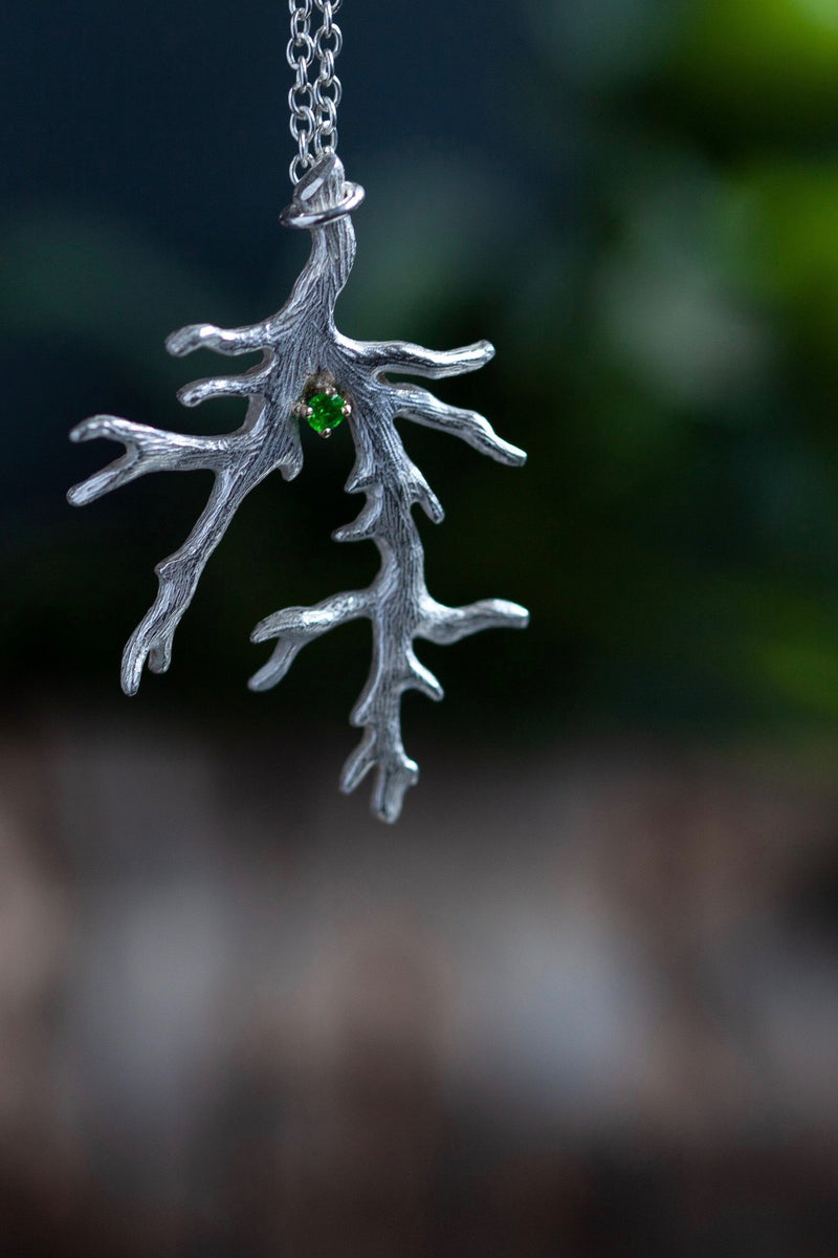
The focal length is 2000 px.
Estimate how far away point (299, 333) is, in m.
0.126
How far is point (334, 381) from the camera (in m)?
0.128
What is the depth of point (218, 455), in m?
0.126
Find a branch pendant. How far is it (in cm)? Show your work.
Pixel: (274, 445)
Edge pixels: (314, 163), (379, 817)
Size in the image = √((379 - 314)² + (817 - 163)²) = 657 px
Real size ≈ 4.2 cm
Distance from the camera = focal length × real size / size in the image = 2000 × 4.2 / 657 = 12.8 cm
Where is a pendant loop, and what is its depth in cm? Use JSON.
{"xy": [326, 214], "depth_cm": 12.1}
